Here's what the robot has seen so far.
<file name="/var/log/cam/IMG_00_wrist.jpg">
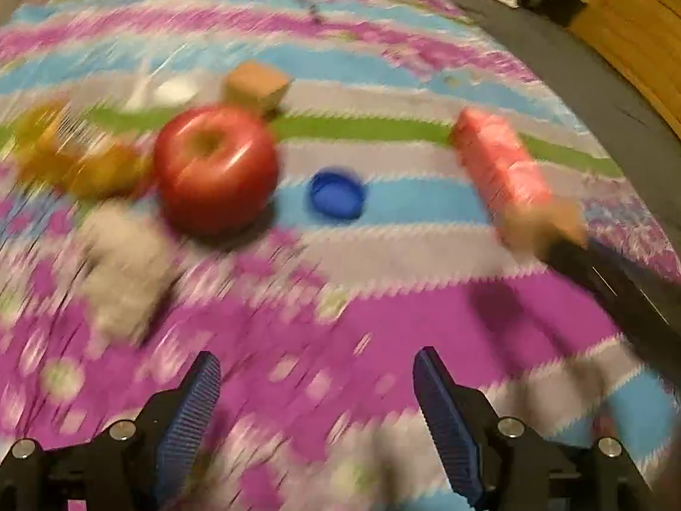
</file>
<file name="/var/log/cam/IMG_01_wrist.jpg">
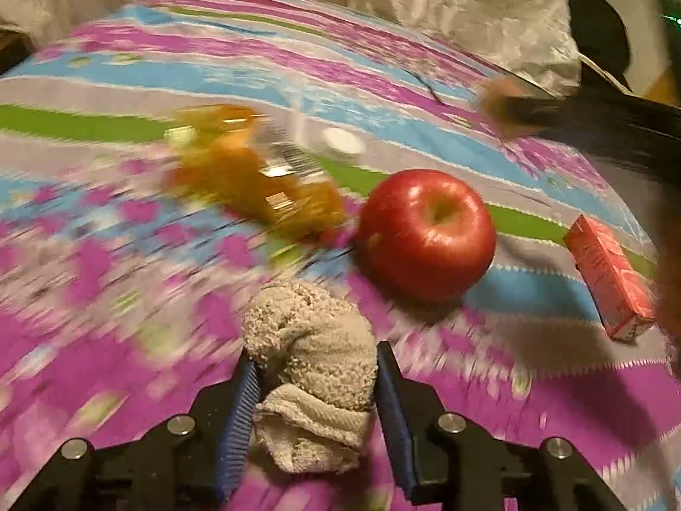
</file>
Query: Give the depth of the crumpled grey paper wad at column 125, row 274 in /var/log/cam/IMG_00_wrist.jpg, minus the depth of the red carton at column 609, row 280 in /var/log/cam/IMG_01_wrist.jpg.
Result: -0.112 m
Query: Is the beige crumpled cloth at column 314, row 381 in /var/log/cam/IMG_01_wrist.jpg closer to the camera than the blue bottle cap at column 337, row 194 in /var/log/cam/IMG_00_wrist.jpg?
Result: Yes
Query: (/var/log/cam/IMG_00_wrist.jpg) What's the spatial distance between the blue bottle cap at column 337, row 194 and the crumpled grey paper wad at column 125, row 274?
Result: About 0.145 m
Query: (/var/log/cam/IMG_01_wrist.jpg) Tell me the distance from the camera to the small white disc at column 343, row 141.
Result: About 0.294 m
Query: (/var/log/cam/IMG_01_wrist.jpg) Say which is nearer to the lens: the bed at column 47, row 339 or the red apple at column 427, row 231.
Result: The bed
